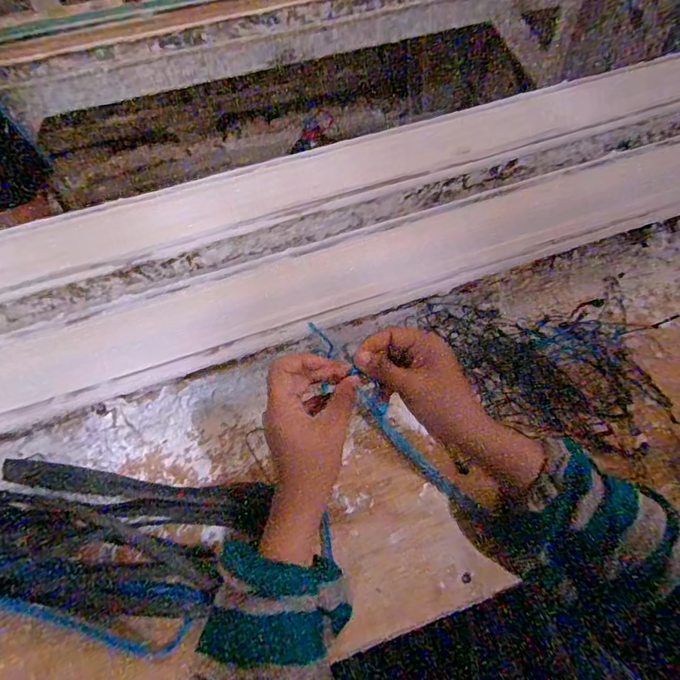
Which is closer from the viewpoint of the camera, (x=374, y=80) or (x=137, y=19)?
(x=137, y=19)

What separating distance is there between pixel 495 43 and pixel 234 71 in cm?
91.9

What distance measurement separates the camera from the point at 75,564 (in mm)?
407

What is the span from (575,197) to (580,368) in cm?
25.7

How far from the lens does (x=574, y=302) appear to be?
539 millimetres

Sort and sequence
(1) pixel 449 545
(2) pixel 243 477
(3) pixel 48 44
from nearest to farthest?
(1) pixel 449 545 → (2) pixel 243 477 → (3) pixel 48 44

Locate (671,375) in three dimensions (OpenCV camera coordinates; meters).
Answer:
(0.350, 0.037, 0.474)

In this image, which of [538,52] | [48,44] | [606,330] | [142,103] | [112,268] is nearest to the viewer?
[606,330]

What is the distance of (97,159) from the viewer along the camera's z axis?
52.68 inches

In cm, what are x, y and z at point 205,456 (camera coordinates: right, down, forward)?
(-13.7, 11.8, 46.1)

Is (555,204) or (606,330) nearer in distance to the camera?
(606,330)

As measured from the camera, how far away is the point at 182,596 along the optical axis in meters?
0.39

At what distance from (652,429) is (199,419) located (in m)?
0.46

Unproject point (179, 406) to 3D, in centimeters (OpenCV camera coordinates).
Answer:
(-17.7, 7.2, 49.4)

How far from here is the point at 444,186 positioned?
0.65 meters

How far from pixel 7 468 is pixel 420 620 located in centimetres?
42.9

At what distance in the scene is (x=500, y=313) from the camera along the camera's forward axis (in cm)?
52.5

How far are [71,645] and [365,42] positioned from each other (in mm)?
1493

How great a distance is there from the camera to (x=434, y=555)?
0.40 metres

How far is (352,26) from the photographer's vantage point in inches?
50.28

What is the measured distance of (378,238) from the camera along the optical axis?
1.892 ft

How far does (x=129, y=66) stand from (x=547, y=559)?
1.47m

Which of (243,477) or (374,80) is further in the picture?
(374,80)
